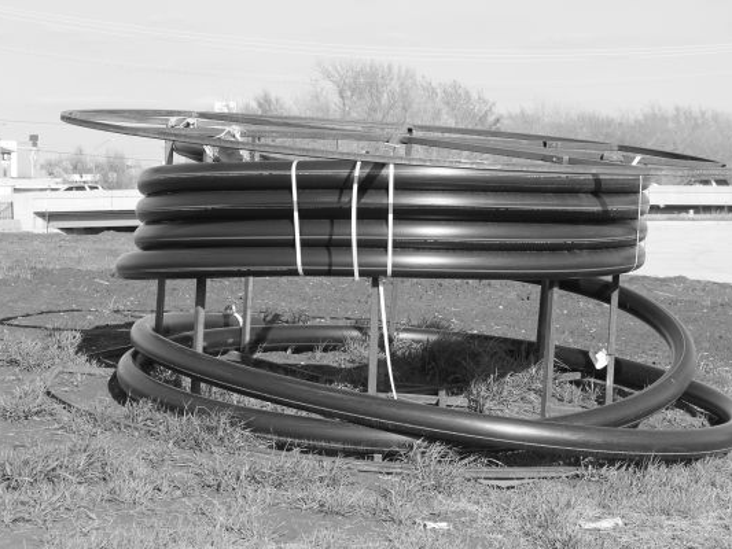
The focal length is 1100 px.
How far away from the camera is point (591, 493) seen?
4.71 meters

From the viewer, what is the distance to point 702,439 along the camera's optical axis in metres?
5.16

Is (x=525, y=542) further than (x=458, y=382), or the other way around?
(x=458, y=382)

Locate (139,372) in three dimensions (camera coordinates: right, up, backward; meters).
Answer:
(-1.24, -0.54, -6.00)

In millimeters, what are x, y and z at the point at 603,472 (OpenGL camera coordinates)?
(1074, -897, -4934)

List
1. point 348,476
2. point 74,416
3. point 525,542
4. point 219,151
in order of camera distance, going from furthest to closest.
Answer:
point 219,151 → point 74,416 → point 348,476 → point 525,542

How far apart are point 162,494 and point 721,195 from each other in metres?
54.1

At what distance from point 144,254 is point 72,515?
206 cm

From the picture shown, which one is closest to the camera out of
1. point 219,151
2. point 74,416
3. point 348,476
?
point 348,476

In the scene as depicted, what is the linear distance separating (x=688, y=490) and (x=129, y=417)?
107 inches

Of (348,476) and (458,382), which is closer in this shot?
(348,476)

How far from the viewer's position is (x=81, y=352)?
25.1 feet

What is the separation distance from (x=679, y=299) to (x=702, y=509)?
27.0 feet

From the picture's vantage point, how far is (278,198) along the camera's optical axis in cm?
537

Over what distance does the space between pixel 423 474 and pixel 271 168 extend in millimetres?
1693

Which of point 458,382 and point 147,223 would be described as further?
point 458,382

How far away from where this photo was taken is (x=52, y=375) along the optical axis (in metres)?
6.55

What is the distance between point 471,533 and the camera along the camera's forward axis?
4.12m

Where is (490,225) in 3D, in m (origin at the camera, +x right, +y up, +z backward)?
(0.61, 0.24, -5.38)

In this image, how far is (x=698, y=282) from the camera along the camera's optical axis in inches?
572

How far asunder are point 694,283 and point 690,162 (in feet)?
28.3

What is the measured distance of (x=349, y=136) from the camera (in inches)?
268

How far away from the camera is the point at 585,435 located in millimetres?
4885
